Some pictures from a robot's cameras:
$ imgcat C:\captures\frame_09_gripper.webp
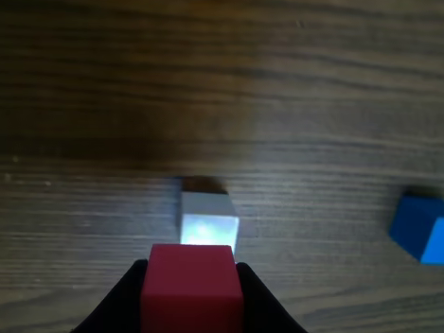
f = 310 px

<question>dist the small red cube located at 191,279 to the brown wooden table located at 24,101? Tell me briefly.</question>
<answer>Roughly 11.9 cm.</answer>
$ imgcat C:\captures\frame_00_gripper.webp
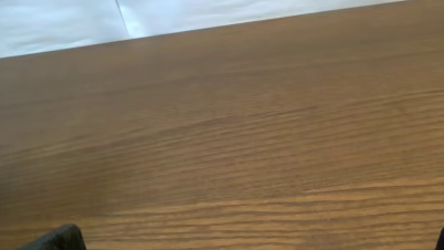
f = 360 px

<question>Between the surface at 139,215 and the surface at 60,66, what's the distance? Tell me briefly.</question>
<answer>About 38.8 cm, straight-line.</answer>
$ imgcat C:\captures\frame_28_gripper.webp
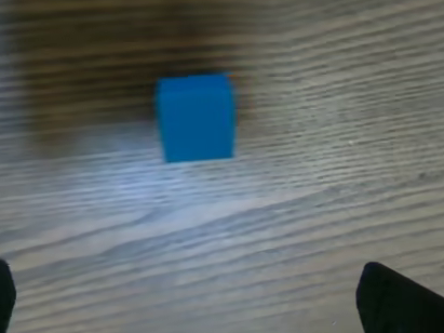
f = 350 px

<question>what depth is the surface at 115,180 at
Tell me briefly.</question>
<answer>Around 15.8 cm.</answer>
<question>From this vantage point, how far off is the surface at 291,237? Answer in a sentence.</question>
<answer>Its depth is about 18.2 cm.</answer>
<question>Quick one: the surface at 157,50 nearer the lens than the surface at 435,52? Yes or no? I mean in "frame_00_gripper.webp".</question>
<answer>no</answer>
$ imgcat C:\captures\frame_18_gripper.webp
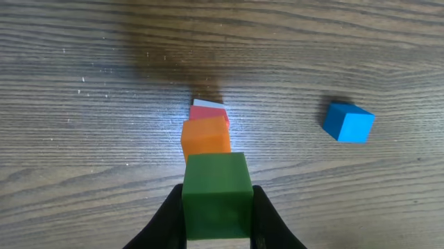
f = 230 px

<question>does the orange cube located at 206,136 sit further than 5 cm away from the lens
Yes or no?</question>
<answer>yes</answer>
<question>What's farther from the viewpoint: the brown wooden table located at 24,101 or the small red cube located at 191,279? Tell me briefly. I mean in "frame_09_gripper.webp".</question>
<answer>The brown wooden table.</answer>
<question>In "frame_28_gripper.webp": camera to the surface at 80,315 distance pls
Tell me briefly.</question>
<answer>Roughly 18.9 cm.</answer>
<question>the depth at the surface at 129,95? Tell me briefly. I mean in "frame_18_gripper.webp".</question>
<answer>18.4 cm, roughly.</answer>
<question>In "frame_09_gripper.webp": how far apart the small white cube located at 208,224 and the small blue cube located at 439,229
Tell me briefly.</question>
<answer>~11.3 cm</answer>
